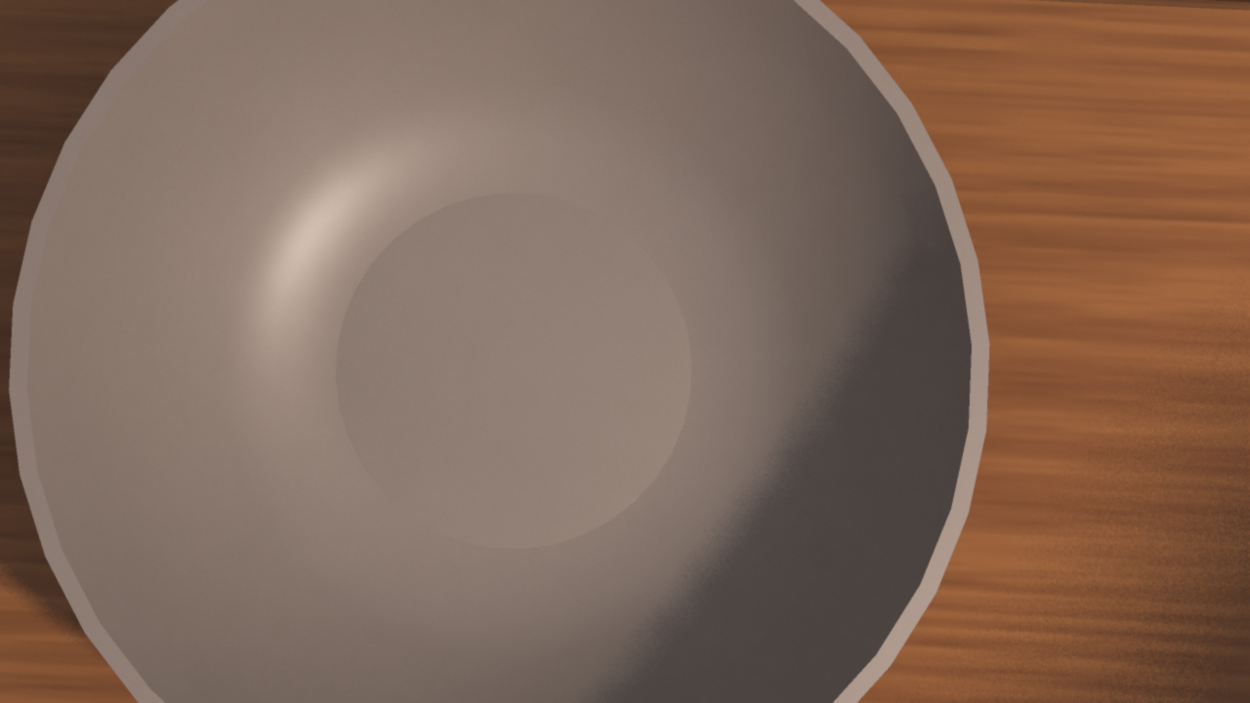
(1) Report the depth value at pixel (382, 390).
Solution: 0.394 m
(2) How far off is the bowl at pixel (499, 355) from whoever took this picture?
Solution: 0.394 m
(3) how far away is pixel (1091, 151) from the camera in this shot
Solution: 0.399 m
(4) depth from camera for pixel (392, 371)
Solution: 0.394 m
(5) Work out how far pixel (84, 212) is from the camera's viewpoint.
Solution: 0.355 m
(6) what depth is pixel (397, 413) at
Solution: 0.394 m
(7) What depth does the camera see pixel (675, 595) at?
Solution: 0.386 m
